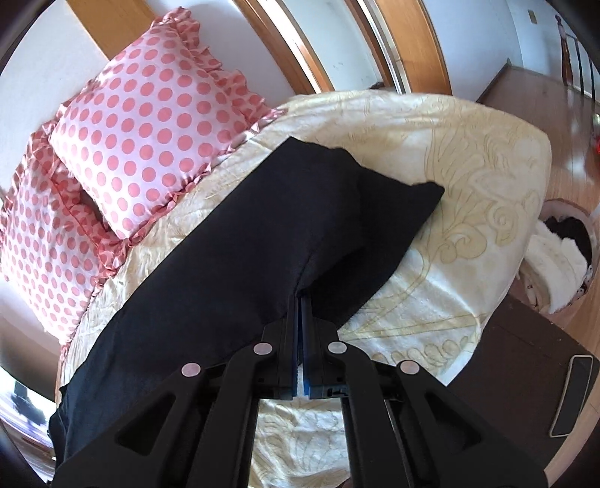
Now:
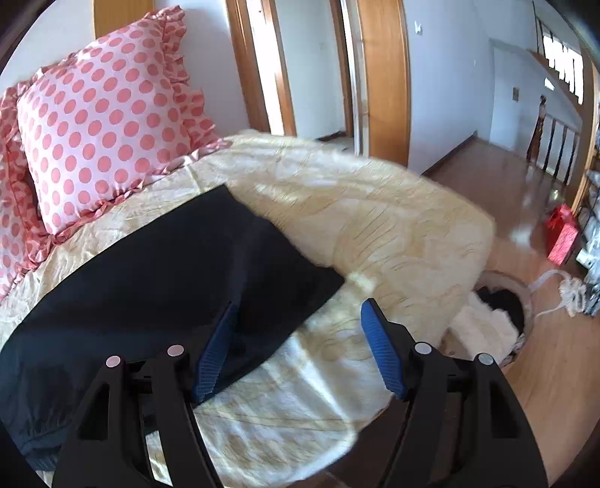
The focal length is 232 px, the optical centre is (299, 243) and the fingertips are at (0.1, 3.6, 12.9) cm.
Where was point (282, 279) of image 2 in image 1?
[388, 201]
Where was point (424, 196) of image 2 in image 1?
[485, 118]
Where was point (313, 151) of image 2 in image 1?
[371, 98]
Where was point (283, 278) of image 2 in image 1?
[389, 200]
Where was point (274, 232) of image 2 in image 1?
[364, 169]
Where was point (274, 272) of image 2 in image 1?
[379, 197]
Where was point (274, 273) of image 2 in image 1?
[380, 198]
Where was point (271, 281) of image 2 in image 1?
[379, 204]
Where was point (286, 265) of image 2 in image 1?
[386, 192]
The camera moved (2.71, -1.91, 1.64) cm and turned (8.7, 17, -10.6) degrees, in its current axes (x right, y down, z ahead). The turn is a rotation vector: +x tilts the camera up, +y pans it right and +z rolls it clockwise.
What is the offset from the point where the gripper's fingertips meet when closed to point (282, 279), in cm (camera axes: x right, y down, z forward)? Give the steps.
Same point in image 1: (388, 201)
Lens distortion: too large to triangulate
Depth: about 13.7 cm
Right of the camera = (x - centre x) * depth / focal length = (282 - 299) * 13.7 / 232 = -1.0 cm
Down from the camera = (y - centre y) * depth / focal length = (279 - 243) * 13.7 / 232 = 2.1 cm
Offset = (right, down, depth) - fingertips = (-1.0, 2.1, 13.7) - (0.1, 3.6, 12.9) = (-1.1, -1.5, 0.8) cm
Between the fingers? maybe
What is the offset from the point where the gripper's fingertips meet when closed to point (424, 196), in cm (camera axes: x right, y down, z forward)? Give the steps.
Same point in image 1: (485, 118)
Lens distortion: too large to triangulate
Depth: about 19.4 cm
Right of the camera: about 11.9 cm
Down from the camera: about -4.5 cm
Offset = (right, down, depth) - fingertips = (11.9, -4.5, 19.4) - (0.1, 3.6, 12.9) = (11.8, -8.1, 6.5) cm
Between the fingers? no
